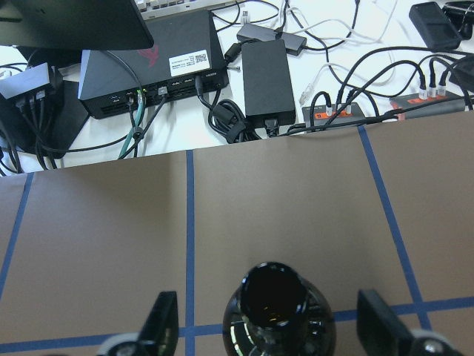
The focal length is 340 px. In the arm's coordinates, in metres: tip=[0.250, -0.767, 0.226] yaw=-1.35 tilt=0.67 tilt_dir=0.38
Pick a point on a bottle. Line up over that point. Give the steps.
Bottle: at (277, 315)
Spot straight below the gripper: (265, 302)
Gap right in the picture ≈ 0.006 m
Gap up in the picture ≈ -0.010 m
Picture right, in the arm's axes = (cos(yaw), sin(yaw)) = (cos(-1.35), sin(-1.35)) = (0.219, -0.976)
Picture up, in the arm's axes = (-sin(yaw), cos(yaw)) = (0.976, 0.219)
Move = gap right · picture right + gap up · picture up = 0.006 · (0.219, -0.976) + (-0.010) · (0.976, 0.219) = (-0.008, -0.008) m
Target = tip + move = (0.250, -0.767) + (-0.008, -0.008) = (0.242, -0.775) m
Length of the move = √((-0.008)² + (-0.008)²) = 0.011 m
Lined up before the move (within 0.02 m)? 0.011 < 0.02, so yes
